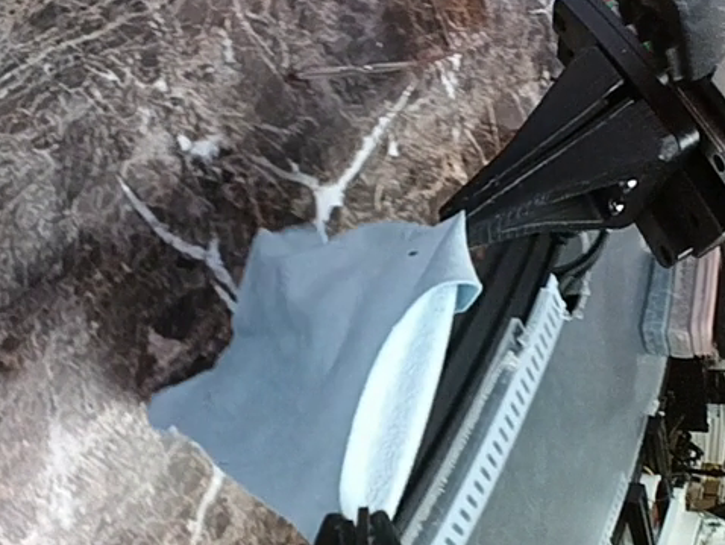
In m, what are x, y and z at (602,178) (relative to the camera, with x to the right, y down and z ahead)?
(0.074, -0.028, 0.148)

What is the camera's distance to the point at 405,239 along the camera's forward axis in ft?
0.47

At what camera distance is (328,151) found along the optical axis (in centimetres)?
24.3

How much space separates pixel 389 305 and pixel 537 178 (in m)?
0.07

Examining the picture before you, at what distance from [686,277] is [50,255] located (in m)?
0.73

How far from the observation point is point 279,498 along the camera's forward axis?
10.5cm

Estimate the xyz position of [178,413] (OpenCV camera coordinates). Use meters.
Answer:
(-0.065, 0.051, 0.174)

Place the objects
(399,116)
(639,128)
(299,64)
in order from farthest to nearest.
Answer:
(399,116), (299,64), (639,128)

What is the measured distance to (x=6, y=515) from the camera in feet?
0.44

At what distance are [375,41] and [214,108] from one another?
0.378 feet

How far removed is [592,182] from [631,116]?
0.082ft

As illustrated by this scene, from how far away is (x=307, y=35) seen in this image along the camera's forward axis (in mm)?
234

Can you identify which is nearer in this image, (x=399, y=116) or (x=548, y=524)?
(x=399, y=116)

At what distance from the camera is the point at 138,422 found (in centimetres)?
17.3

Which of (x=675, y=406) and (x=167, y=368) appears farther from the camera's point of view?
(x=675, y=406)

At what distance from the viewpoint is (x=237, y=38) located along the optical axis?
0.21 meters

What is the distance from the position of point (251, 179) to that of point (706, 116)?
174 millimetres

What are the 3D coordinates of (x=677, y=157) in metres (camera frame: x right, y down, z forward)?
(0.098, -0.035, 0.139)

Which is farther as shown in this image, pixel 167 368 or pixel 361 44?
pixel 361 44

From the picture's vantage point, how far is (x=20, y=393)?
0.468ft

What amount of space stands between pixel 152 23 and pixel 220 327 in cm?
12.4

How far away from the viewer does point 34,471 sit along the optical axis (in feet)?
0.47

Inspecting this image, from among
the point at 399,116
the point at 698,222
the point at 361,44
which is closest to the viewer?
the point at 698,222
